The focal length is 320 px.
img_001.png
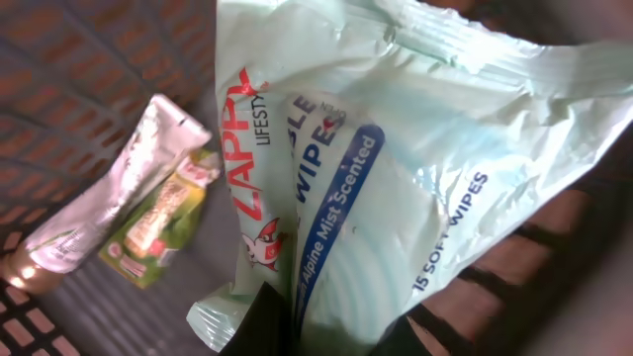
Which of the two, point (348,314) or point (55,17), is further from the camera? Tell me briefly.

Point (55,17).

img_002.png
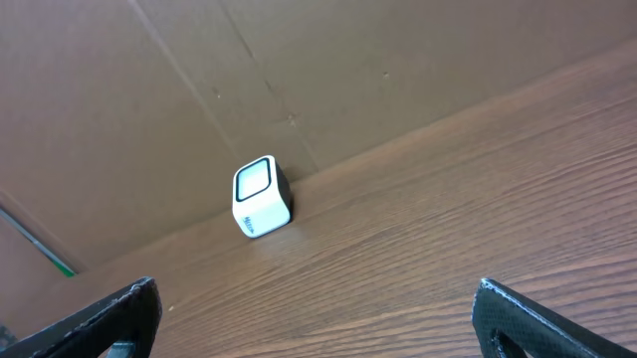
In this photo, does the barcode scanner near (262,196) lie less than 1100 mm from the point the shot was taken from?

Yes

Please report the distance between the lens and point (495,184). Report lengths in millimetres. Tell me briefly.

Maybe 379 mm.

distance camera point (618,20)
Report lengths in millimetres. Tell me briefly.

Depth: 488 mm.

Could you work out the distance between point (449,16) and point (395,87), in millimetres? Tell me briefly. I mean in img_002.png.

Straight line: 136 mm.

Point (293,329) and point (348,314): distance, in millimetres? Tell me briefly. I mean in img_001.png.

~12 mm

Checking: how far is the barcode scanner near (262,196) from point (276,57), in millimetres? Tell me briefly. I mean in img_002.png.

Around 250 mm.

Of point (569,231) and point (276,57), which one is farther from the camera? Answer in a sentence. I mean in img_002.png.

That's point (276,57).

